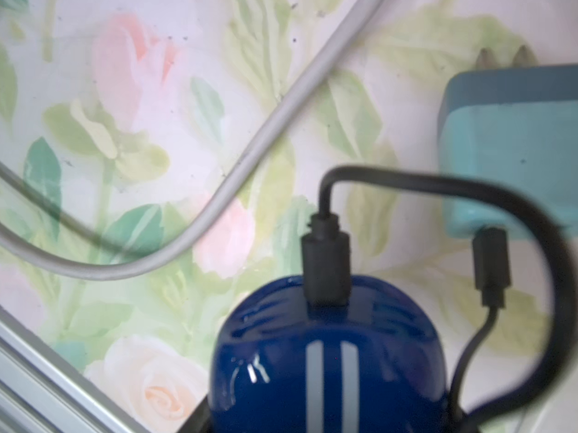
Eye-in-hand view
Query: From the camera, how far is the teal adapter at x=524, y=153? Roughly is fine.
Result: Around 0.08 metres.
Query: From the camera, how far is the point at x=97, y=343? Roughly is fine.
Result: Around 0.19 metres.
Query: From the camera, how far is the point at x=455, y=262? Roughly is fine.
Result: Around 0.12 metres.
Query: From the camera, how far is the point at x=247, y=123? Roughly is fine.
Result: Around 0.14 metres.
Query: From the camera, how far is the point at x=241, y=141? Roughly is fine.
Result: Around 0.14 metres.
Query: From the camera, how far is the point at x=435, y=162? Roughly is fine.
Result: Around 0.12 metres.
